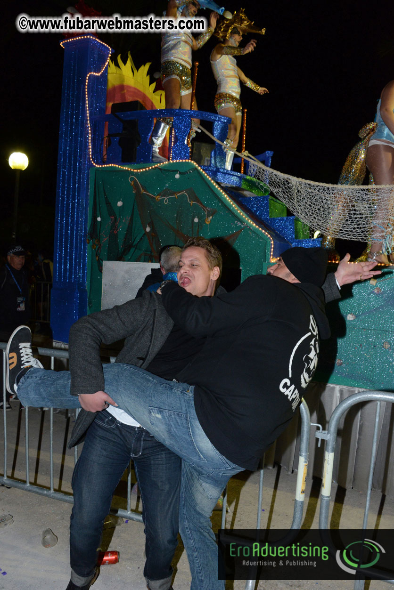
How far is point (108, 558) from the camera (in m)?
3.203
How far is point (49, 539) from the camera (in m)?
3.402
